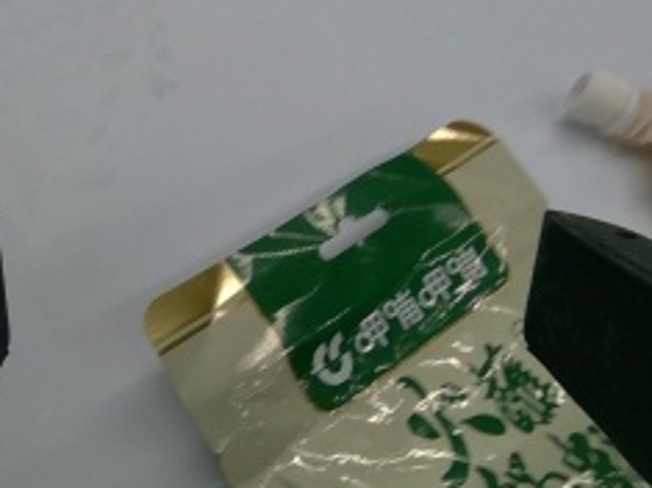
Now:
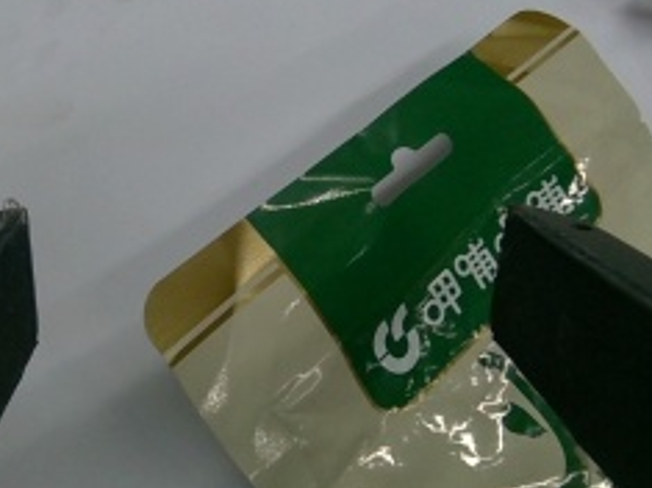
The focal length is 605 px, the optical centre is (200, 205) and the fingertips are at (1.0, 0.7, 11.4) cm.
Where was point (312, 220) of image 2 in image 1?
[272, 265]
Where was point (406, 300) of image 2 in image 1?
[342, 330]
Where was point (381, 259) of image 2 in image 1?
[325, 298]
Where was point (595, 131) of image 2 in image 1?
[508, 215]
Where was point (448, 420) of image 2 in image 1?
[367, 422]
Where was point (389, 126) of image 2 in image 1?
[339, 201]
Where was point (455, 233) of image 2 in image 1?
[387, 283]
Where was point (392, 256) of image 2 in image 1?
[334, 296]
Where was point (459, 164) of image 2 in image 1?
[391, 233]
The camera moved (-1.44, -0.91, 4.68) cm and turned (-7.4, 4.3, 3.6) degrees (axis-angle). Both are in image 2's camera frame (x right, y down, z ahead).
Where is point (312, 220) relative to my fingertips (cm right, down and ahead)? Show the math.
Same point in image 1: (272, 265)
Lens distortion: small
With the camera's turn undone = (272, 265) rotated by (7.4, -4.3, -3.6) degrees = (227, 183)
Disparity in x = 227 - 312 = -85 px
Pixels from centre = 227 - 200 = 27 px
Depth = (focal length * move right - pixels from centre * move ahead) / disparity = (605 * (-1.44) - 27 * 4.68) / (-85) = (-871.2 - 126.36) / (-85) = -997.56 / (-85) = 11.7 cm
Right of the camera = (x - centre x) * depth / focal length = (312 - 200) * 11.7 / 605 = 2.2 cm
Down from the camera = (y - centre y) * depth / focal length = (220 - 205) * 11.7 / 605 = 0.3 cm
Offset = (right, down, depth) - fingertips = (2.2, 0.3, 11.7) - (1.0, 0.7, 11.4) = (1.2, -0.4, 0.3) cm
Would closing now pinch that exact spot? yes
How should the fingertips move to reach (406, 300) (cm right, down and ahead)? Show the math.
Same point in image 1: (342, 330)
Lens distortion: small
With the camera's turn undone = (342, 330) rotated by (7.4, -4.3, -3.6) degrees = (298, 242)
Disparity in x = 298 - 406 = -108 px
Pixels from centre = 298 - 200 = 98 px
Depth = (focal length * move right - pixels from centre * move ahead) / disparity = (605 * (-1.44) - 98 * 4.68) / (-108) = (-871.2 - 458.64) / (-108) = -1329.84 / (-108) = 12.3 cm
Right of the camera = (x - centre x) * depth / focal length = (406 - 200) * 12.3 / 605 = 4.2 cm
Down from the camera = (y - centre y) * depth / focal length = (300 - 205) * 12.3 / 605 = 1.9 cm
Offset = (right, down, depth) - fingertips = (4.2, 1.9, 12.3) - (1.0, 0.7, 11.4) = (3.2, 1.2, 0.9) cm
Would closing now pinch that exact spot? maybe
